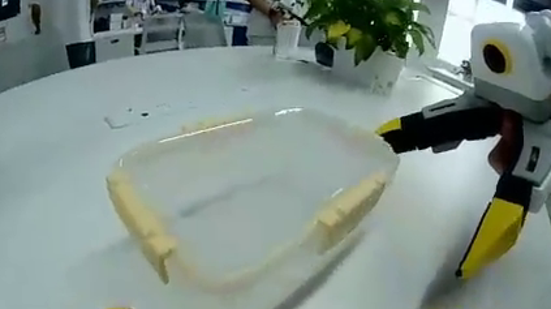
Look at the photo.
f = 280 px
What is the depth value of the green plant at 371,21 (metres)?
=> 0.573 m
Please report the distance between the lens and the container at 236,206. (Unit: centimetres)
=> 23.2 cm
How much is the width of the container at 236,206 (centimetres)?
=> 12.7 cm
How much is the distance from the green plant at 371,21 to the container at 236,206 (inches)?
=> 23.9 in
